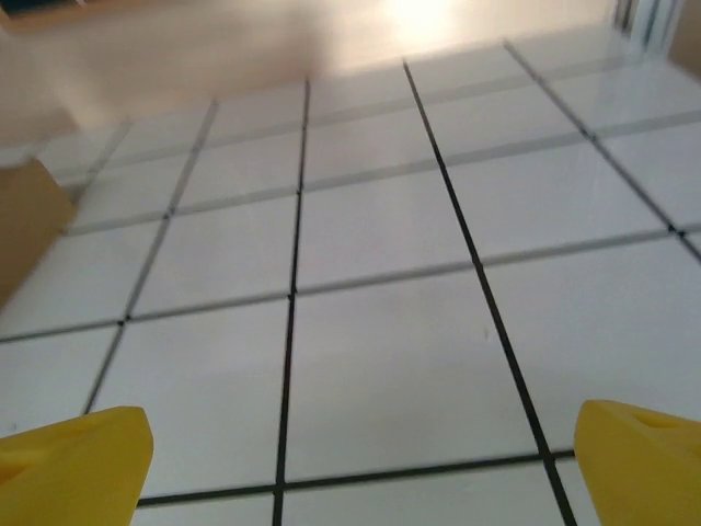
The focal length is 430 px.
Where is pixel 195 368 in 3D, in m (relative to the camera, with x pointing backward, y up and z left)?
(-0.213, -0.050, 0.076)

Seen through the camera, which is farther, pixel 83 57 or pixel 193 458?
pixel 83 57

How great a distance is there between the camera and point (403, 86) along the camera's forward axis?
398 millimetres

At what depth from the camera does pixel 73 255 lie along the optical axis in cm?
30.4

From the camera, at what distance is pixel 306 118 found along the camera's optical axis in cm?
38.7

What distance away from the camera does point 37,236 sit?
1.014 ft

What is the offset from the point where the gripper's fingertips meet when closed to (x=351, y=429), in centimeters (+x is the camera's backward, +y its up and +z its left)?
(-8.3, -3.2, 0.2)

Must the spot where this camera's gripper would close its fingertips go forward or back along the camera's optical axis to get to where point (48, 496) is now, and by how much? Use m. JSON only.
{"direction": "back", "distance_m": 0.028}

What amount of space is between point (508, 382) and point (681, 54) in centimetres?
35.7

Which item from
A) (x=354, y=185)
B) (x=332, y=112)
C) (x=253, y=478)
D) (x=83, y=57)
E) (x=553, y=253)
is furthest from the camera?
(x=83, y=57)

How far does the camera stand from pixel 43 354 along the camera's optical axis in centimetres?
24.0

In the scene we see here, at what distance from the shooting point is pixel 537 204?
25.1cm

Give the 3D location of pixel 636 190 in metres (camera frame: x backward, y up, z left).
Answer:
(-0.243, 0.044, -0.163)

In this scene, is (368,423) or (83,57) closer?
(368,423)

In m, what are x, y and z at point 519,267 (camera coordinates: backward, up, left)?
(-0.219, 0.000, -0.086)

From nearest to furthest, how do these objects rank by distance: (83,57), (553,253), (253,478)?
(253,478)
(553,253)
(83,57)

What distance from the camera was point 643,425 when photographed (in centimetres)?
7.5

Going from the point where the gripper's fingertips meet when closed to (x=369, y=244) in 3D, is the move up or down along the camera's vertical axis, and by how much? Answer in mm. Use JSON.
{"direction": "up", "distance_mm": 48}

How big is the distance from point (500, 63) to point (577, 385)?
1.071 ft

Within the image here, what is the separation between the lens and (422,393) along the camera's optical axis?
18.1cm

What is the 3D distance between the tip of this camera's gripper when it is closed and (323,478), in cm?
8.6

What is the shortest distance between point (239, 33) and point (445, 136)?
0.783 ft

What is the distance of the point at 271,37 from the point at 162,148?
0.150 metres

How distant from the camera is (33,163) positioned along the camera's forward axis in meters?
0.314

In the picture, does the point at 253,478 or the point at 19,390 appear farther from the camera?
the point at 19,390

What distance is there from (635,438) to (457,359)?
116mm

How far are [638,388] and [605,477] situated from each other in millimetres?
104
